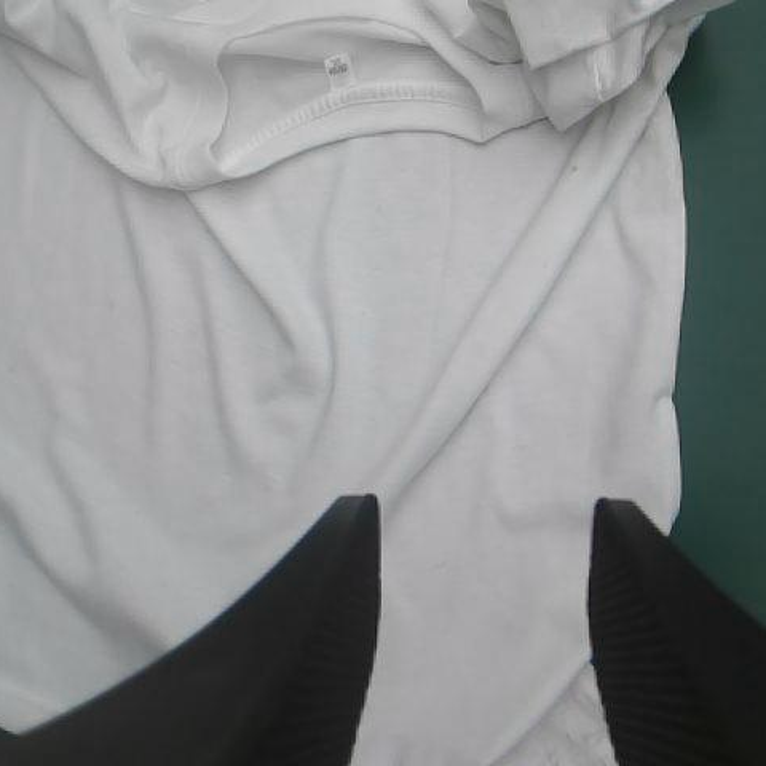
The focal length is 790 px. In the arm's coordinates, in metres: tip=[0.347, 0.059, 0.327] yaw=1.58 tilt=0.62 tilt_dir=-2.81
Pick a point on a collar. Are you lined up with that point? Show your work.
Collar: at (350, 104)
Going straight down, the gripper lands at: (591, 534)
Error right in the image ~ -0.122 m
Error up in the image ~ 0.217 m
Image right, in the arm's axes = (cos(yaw), sin(yaw)) = (cos(1.58), sin(1.58)) = (-0.009, 1.000)
Image up, in the arm's axes = (-sin(yaw), cos(yaw)) = (-1.000, -0.009)
Move = error right * image right + error up * image up = -0.122 * (-0.009, 1.000) + 0.217 * (-1.000, -0.009) = (-0.216, -0.124) m
New position = tip + move = (0.347, 0.059) + (-0.216, -0.124) = (0.131, -0.065) m
Distance to move = sqrt((-0.216)**2 + (-0.124)**2) = 0.249 m
Lined up (within 0.02 m)? 0.249 >= 0.02, so no
